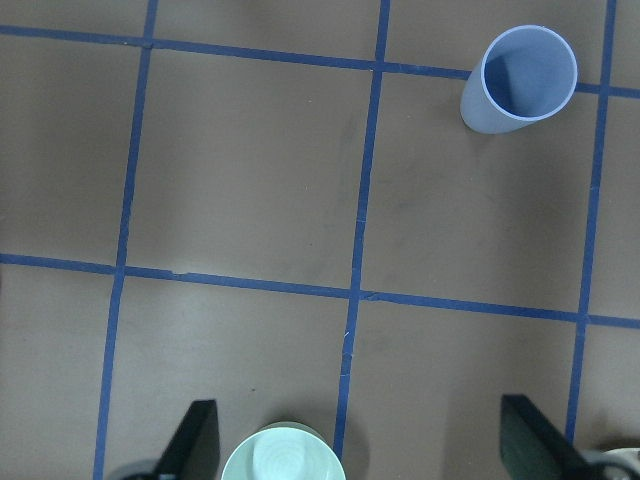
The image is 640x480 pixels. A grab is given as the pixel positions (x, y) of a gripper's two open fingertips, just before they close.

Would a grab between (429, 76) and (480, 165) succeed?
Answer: No

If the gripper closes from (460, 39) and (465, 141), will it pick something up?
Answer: No

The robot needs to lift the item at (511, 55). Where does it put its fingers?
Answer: [[483, 43], [549, 124]]

